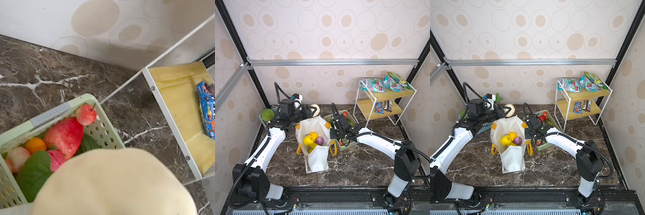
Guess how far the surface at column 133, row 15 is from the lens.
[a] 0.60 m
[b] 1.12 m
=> a
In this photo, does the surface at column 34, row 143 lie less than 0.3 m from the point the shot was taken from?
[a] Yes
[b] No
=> b
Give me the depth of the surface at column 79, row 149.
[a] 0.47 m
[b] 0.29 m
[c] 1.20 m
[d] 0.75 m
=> a
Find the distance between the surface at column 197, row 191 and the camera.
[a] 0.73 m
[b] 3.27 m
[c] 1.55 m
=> a
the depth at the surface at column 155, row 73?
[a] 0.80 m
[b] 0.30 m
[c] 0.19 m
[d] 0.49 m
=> d
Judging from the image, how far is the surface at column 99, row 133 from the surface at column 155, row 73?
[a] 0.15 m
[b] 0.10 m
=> a
